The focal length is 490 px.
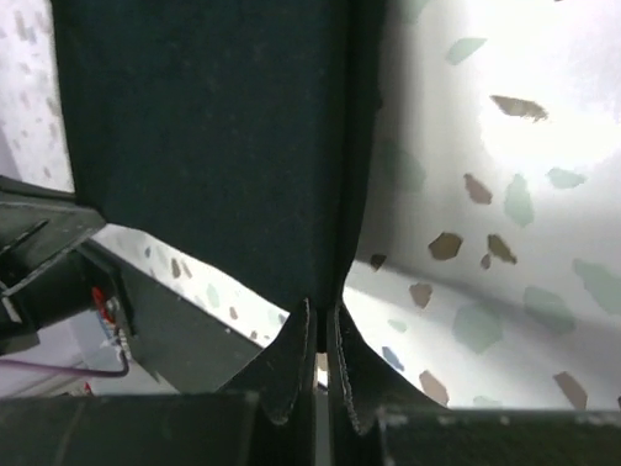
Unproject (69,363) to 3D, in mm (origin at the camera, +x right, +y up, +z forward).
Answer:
(-392, -212, 791)

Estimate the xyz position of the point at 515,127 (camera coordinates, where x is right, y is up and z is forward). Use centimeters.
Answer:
(5.1, 2.6, 11.8)

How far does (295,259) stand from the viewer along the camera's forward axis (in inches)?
7.41

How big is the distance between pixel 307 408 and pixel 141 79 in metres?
0.21

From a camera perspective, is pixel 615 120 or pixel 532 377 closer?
pixel 615 120

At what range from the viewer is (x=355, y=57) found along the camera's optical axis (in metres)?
0.14

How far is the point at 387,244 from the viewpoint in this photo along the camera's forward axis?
6.63 inches

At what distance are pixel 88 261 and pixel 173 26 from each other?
0.34 m

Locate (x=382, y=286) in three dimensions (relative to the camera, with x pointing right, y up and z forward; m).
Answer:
(0.027, -0.020, 0.178)

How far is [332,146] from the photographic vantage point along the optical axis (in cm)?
15.1

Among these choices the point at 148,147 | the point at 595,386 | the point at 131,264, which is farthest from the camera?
the point at 131,264

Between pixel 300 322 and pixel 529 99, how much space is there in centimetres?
7.7

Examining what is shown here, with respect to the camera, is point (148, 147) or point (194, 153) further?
point (148, 147)

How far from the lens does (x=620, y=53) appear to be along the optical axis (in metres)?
0.10

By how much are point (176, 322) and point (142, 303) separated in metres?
0.07

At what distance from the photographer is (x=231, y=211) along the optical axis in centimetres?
21.9

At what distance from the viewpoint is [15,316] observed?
0.44m

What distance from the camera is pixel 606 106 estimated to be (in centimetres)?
10.1

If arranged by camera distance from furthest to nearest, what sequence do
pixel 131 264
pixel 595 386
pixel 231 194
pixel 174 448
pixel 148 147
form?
1. pixel 131 264
2. pixel 148 147
3. pixel 231 194
4. pixel 595 386
5. pixel 174 448

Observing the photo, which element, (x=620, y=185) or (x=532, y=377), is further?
(x=532, y=377)

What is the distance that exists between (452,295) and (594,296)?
0.145 ft

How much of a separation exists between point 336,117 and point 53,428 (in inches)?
5.06

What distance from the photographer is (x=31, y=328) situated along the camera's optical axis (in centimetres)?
45.4
